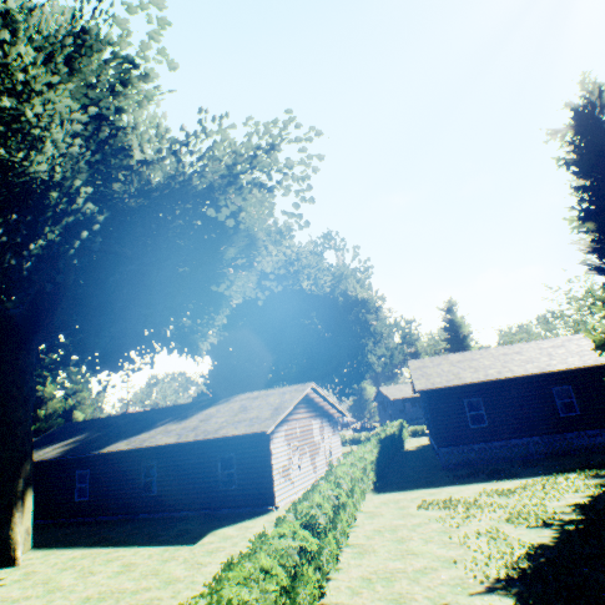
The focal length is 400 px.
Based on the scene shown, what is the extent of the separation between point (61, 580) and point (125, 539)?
4427 millimetres

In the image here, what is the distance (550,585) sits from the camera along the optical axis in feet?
29.1

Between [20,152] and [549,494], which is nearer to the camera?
[20,152]

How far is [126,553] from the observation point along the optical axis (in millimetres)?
16383

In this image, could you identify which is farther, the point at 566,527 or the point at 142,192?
the point at 142,192

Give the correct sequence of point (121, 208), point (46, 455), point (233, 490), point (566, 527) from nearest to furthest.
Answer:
point (566, 527)
point (121, 208)
point (233, 490)
point (46, 455)

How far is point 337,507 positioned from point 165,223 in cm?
1309

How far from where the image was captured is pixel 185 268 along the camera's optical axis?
18.9 meters

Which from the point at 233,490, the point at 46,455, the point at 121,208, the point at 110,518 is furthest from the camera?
the point at 46,455

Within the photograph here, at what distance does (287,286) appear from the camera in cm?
3571

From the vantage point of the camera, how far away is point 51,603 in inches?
488

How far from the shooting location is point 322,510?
11.0 meters

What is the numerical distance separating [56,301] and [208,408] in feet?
38.1

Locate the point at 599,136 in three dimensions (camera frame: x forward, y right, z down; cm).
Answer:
(2174, 1711, -960)

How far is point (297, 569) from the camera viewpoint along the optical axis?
8.68m

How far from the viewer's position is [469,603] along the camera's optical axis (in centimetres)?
872

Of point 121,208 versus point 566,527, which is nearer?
point 566,527

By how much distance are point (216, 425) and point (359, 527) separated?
378 inches

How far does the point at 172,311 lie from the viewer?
1035 inches

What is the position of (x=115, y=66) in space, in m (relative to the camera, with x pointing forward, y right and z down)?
(14.92, -7.25, -9.17)

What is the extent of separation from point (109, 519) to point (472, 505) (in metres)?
19.4

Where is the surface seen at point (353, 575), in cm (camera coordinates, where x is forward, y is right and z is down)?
(1100, 134, 702)

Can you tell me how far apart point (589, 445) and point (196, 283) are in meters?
24.9
